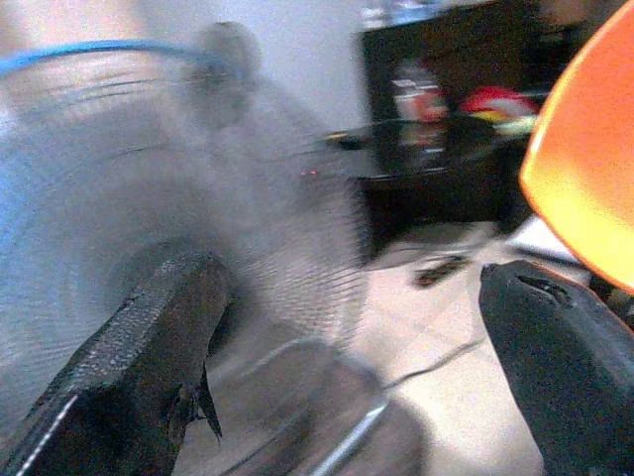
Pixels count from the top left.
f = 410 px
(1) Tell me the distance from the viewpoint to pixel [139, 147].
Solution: ~10.7 inches.
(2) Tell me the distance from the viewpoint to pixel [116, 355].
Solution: ~2.4 inches.
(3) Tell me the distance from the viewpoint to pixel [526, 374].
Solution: ~3.2 inches.
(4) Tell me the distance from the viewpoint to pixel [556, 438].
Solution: ~2.8 inches.
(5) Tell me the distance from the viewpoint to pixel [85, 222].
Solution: ~10.0 inches.
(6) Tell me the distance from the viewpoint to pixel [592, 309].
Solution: ~2.7 inches.
